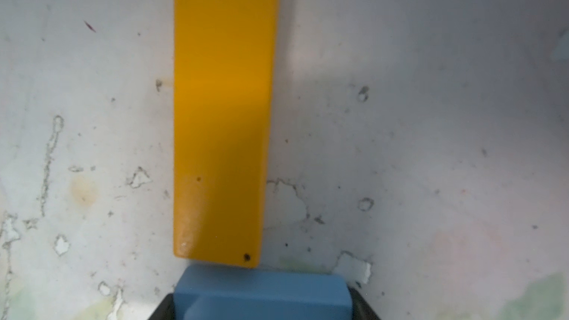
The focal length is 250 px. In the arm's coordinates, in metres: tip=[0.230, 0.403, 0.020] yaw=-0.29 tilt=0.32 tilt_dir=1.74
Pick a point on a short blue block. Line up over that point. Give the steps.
Short blue block: at (260, 313)
Spot straight below the gripper: (253, 298)
Error right in the picture ≈ 0.004 m
Error up in the picture ≈ 0.007 m (measured in the arm's xy plane; from this camera angle, the point appears below the landing spot)
Picture right, in the arm's axes = (cos(yaw), sin(yaw)) = (cos(-0.29), sin(-0.29)) = (0.958, -0.286)
Picture up, in the arm's axes = (-sin(yaw), cos(yaw)) = (0.286, 0.958)
Move = error right × picture right + error up × picture up = 0.004 × (0.958, -0.286) + 0.007 × (0.286, 0.958) = (0.006, 0.006) m
Goal = tip + move = (0.230, 0.403) + (0.006, 0.006) = (0.236, 0.409) m
Length of the move = √(0.006² + 0.006²) = 0.008 m
Already lined up (within 0.02 m)? 0.008 < 0.02, so yes
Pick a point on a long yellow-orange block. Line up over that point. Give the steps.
Long yellow-orange block: at (224, 92)
Spot straight below the gripper: (253, 298)
Error right in the picture ≈ -0.007 m
Error up in the picture ≈ 0.071 m
Picture right, in the arm's axes = (cos(yaw), sin(yaw)) = (cos(-0.29), sin(-0.29)) = (0.958, -0.286)
Picture up, in the arm's axes = (-sin(yaw), cos(yaw)) = (0.286, 0.958)
Move = error right × picture right + error up × picture up = -0.007 × (0.958, -0.286) + 0.071 × (0.286, 0.958) = (0.014, 0.070) m
Goal = tip + move = (0.230, 0.403) + (0.014, 0.070) = (0.244, 0.473) m
Length of the move = √(0.014² + 0.070²) = 0.071 m
Already lined up (within 0.02 m)? 0.071 ≥ 0.02, so no
